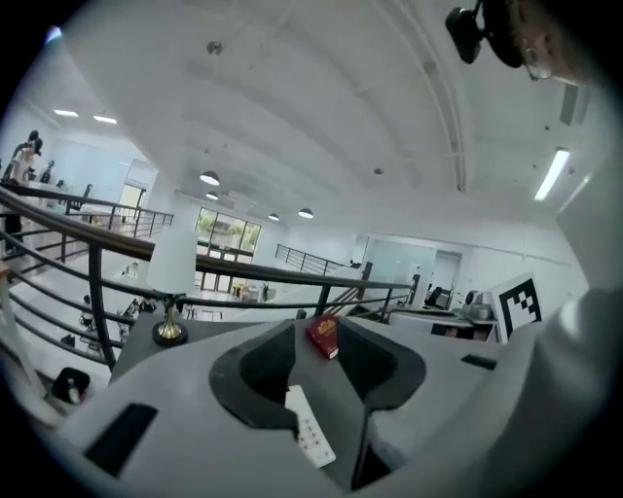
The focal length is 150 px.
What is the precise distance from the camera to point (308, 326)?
72.7 centimetres

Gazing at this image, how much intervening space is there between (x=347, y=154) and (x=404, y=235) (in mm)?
2537

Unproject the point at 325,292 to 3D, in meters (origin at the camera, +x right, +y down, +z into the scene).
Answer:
(0.107, 0.359, 1.124)

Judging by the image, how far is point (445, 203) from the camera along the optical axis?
2.748 metres

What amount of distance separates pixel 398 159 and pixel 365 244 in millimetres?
3082

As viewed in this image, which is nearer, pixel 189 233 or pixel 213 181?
pixel 189 233

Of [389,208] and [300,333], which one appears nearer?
[300,333]

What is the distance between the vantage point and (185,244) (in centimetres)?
35.8

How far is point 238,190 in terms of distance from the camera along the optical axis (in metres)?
5.809

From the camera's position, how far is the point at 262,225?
282.97 inches

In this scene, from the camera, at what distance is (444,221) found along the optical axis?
271.4cm

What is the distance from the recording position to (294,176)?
473.9 centimetres

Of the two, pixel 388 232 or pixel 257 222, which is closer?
pixel 388 232

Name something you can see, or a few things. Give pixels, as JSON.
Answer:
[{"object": "telephone", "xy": [311, 439]}]

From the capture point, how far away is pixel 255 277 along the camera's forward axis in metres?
0.773

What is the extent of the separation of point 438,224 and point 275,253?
255.69 inches

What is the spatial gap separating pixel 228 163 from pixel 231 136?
1.428 metres

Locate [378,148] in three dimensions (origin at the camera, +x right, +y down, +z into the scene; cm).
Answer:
(143.5, -214.9, 267.0)
